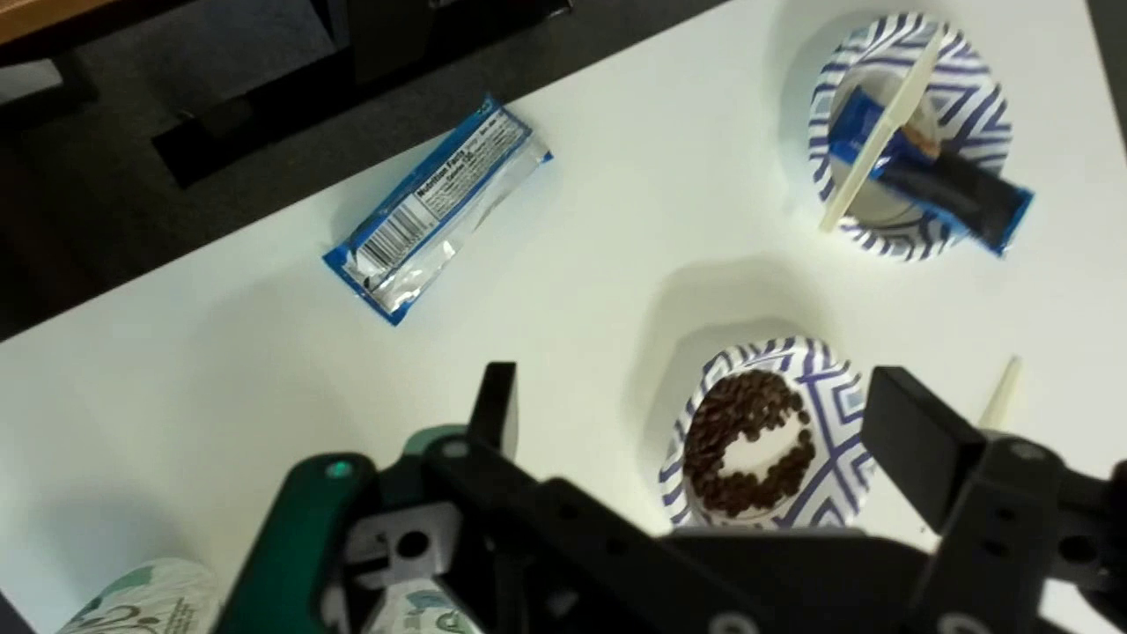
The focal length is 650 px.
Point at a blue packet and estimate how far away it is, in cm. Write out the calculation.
Position in the image: (440, 207)
Opposite edges: (407, 176), (470, 236)
Span in the image = √((470 - 407)² + (236 - 176)²) = 87 px
Physical span ≈ 4.3 cm
Distance = focal length · physical span / span in the image = 650 · 4.3 / 87 = 32.1 cm
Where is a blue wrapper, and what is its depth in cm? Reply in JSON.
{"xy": [955, 188], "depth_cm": 40.3}
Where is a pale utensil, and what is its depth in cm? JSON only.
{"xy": [889, 124], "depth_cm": 39.0}
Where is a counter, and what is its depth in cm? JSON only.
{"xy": [599, 246], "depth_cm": 37.9}
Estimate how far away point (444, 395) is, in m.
0.362
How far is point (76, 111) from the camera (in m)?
0.918
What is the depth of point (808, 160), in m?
0.413
